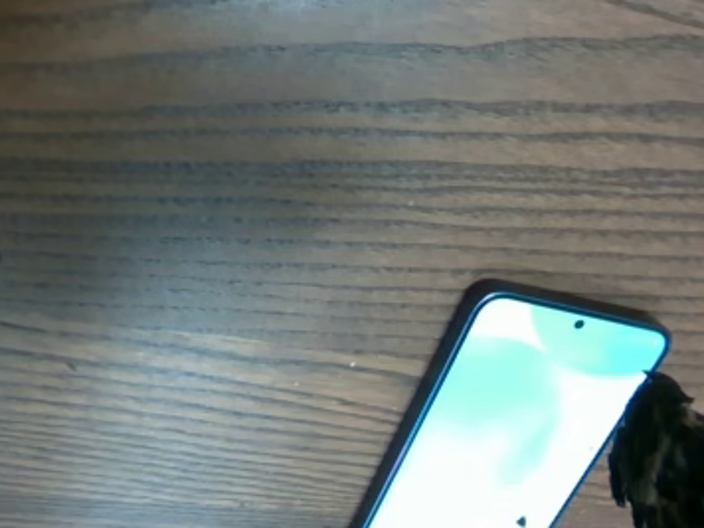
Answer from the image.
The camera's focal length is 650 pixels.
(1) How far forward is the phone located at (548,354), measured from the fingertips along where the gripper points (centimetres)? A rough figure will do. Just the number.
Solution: 10
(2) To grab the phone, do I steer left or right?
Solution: right
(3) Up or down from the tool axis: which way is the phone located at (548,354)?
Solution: down
